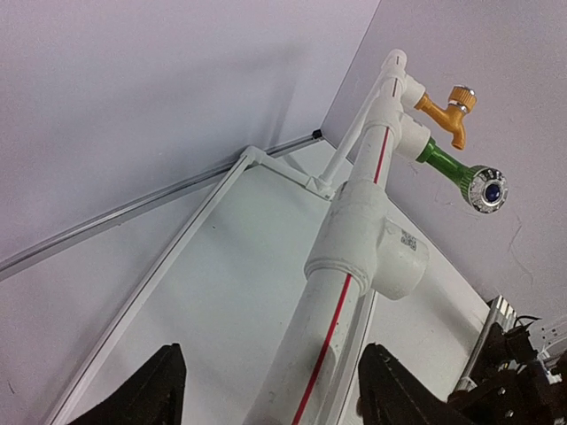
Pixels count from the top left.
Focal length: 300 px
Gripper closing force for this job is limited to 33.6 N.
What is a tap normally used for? Controlling the flow of water
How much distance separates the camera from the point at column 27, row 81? approx. 0.272 meters
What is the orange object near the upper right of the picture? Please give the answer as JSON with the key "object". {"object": "tap"}
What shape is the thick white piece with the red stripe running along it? It is a long, straight cylinder.
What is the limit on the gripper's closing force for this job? The gripper's closing force is limited to 33.6 N.
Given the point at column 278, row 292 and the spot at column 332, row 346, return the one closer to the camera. the spot at column 332, row 346
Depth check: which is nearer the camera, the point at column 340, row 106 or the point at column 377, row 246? the point at column 377, row 246
